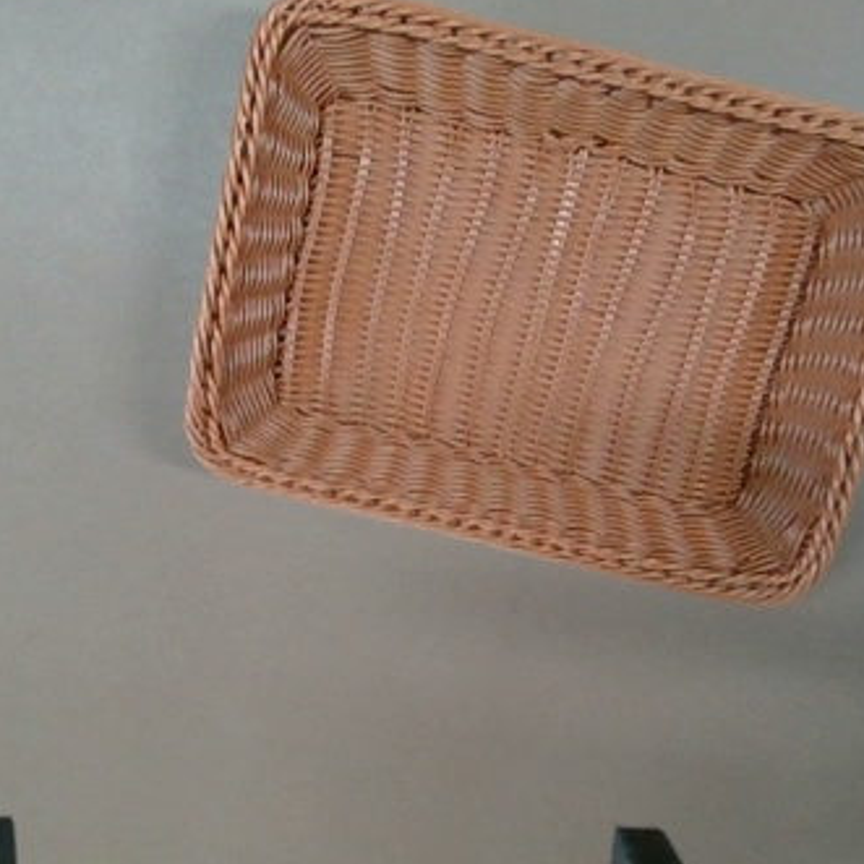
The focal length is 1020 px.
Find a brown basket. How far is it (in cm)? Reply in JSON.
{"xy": [554, 298], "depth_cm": 56.0}
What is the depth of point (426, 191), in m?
0.55
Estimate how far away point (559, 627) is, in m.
0.60
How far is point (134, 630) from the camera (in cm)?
61.5
